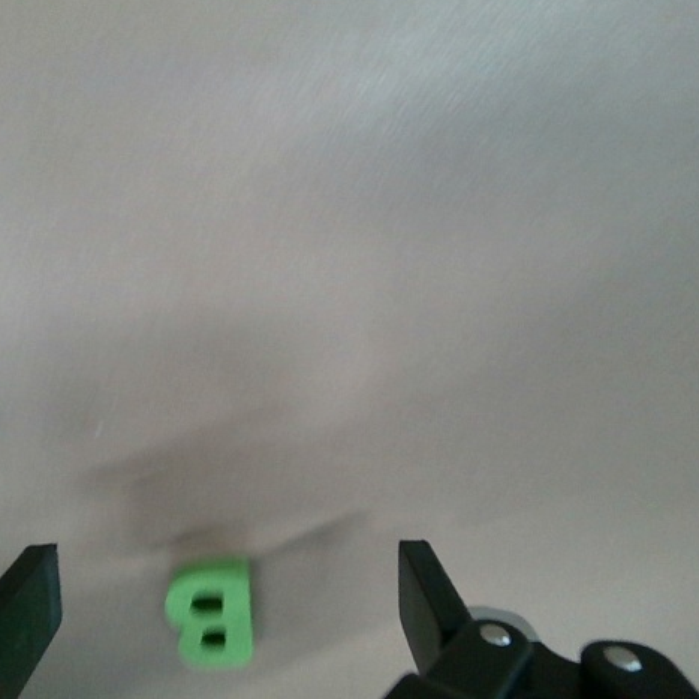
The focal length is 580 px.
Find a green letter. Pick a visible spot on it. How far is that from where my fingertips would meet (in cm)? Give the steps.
Where the fingertips would meet: pixel (229, 553), depth ≈ 16.4 cm
Green letter: pixel (208, 594), depth ≈ 17.2 cm
Forward = object depth - fingertip depth = 17.2 - 16.4 = 0.8 cm
Right of the fingertips ≈ -0.7 cm
Down from the fingertips ≈ 1.6 cm
Straight-line distance = √(forward² + right² + down²) = √(0.8² + (-0.7)² + 1.6²) = 1.9 cm
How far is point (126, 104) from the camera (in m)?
0.152
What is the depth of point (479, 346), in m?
0.170
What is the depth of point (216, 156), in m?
0.155
